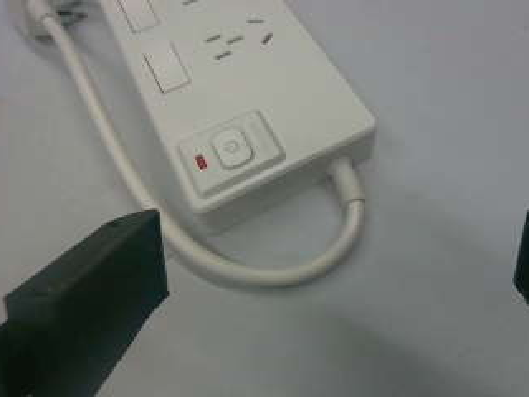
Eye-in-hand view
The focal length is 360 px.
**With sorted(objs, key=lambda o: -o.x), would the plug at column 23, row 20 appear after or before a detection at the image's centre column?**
after

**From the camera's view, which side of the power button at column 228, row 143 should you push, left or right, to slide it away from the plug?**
left

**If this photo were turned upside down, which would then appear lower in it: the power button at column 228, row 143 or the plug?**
the plug

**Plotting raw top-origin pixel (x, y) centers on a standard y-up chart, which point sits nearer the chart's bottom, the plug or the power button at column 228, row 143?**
the plug

